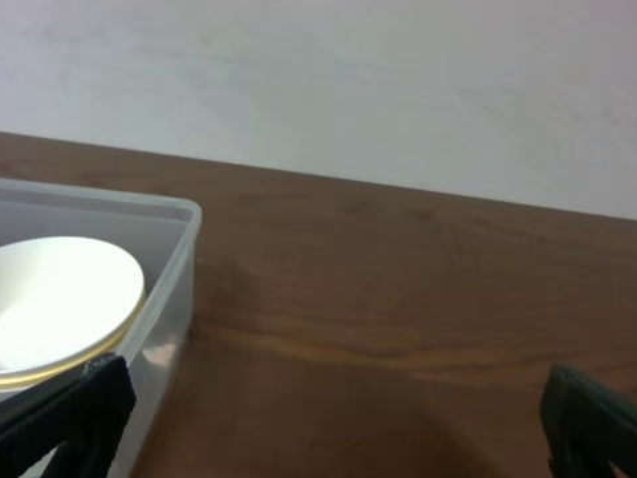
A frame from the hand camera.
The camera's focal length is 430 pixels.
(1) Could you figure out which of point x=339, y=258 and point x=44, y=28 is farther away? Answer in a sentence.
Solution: My answer is point x=44, y=28.
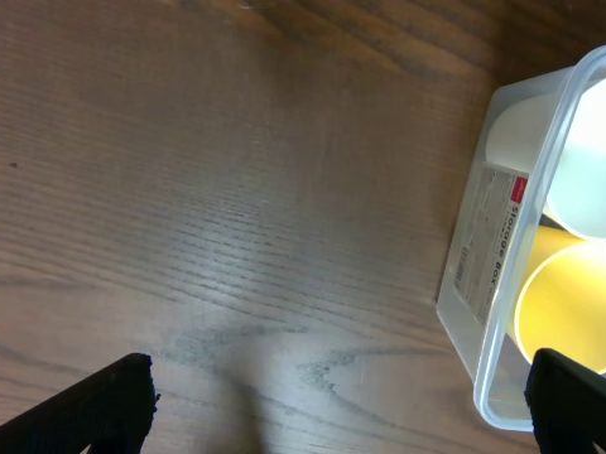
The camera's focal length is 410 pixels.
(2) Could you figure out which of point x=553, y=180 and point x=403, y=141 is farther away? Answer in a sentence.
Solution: My answer is point x=403, y=141.
